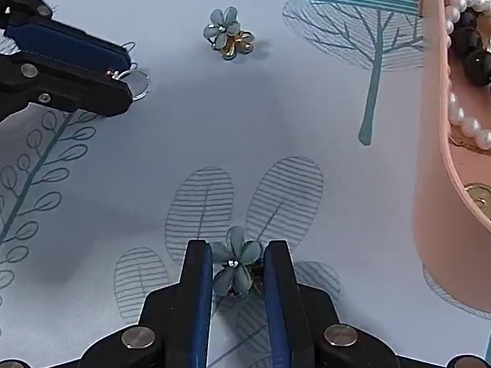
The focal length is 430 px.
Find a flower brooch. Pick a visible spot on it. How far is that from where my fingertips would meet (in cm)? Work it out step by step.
Where the fingertips would meet: at (237, 269), depth ≈ 12.9 cm
Flower brooch: at (225, 33), depth ≈ 19.0 cm
Ahead = object depth - fingertip depth = 19.0 - 12.9 = 6.1 cm
Right of the fingertips ≈ -0.5 cm
Down from the fingertips ≈ -9.1 cm
Straight-line distance = √(ahead² + right² + down²) = √(6.1² + (-0.5)² + (-9.1)²) = 11.0 cm
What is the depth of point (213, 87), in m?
0.185
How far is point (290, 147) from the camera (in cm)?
15.9
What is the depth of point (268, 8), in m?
0.212
